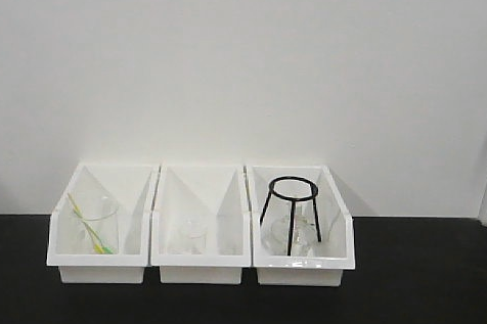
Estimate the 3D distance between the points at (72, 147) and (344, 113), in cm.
50.5
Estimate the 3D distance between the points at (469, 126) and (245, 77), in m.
0.420
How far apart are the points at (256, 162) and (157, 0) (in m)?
0.340
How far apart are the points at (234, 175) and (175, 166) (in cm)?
11.3
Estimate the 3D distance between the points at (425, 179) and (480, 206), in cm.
12.5
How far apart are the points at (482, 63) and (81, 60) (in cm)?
69.6
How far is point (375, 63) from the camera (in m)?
0.881
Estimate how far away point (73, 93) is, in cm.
89.8
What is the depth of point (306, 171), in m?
0.941
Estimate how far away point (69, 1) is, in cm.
84.0
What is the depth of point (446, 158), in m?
0.947
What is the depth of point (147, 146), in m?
0.943
